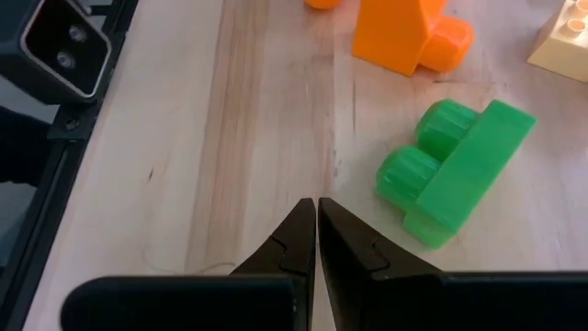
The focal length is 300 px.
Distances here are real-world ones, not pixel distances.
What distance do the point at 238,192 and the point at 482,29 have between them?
0.177 metres

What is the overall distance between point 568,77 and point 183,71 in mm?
223

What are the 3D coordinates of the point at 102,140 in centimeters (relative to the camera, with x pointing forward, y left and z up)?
(17.1, 10.9, 1.3)

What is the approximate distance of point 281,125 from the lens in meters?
0.167

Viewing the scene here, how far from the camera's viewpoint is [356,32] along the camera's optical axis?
0.536 ft

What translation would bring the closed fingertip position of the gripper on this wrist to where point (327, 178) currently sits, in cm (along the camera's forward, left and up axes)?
(4.3, -0.7, 1.1)

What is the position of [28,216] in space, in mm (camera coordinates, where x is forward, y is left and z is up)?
(155, 138, -28)

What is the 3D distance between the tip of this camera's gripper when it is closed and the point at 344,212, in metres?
0.019

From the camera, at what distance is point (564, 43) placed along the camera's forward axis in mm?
153

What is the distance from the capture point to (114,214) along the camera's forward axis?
153mm

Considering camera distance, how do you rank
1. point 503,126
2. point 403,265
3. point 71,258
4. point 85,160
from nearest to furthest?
point 403,265
point 503,126
point 71,258
point 85,160

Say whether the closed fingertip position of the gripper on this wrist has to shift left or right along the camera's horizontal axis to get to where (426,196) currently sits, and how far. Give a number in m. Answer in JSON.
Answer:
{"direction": "right", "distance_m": 0.043}

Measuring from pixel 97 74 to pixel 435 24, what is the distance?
0.188 metres

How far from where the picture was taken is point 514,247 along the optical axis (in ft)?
0.438

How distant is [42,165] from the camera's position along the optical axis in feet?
0.543

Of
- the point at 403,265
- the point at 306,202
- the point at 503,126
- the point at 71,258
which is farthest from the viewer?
the point at 71,258

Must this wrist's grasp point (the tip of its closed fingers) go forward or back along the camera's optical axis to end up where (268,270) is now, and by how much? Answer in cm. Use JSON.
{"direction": "back", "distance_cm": 5.0}

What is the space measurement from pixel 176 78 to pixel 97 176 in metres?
0.073

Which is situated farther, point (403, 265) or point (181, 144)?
point (181, 144)

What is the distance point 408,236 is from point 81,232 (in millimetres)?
162

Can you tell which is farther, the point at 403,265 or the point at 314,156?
the point at 314,156

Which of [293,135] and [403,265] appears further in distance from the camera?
[293,135]

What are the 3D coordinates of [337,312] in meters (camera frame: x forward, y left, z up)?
(0.080, -0.012, -0.040)

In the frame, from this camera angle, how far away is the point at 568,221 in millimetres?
136

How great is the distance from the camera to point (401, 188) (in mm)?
129

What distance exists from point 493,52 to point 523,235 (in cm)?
10.7

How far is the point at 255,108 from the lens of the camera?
0.172 m
